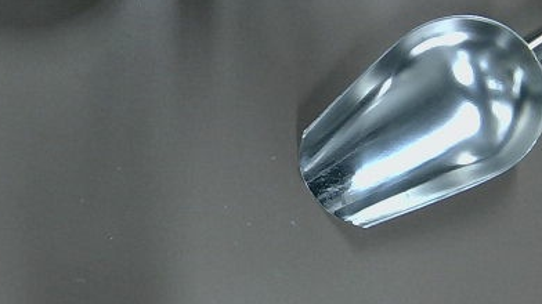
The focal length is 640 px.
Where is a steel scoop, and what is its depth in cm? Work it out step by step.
Pixel: (448, 109)
Endpoints: (464, 17), (520, 158)
Span in the image = sqrt((520 - 464)^2 + (158 - 17)^2) = 152 px
Physical span: about 8.7 cm
Depth = focal length * physical span / span in the image = 640 * 8.7 / 152 = 36.6 cm
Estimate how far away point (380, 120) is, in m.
0.379
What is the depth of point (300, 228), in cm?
39.9
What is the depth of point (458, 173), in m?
0.373
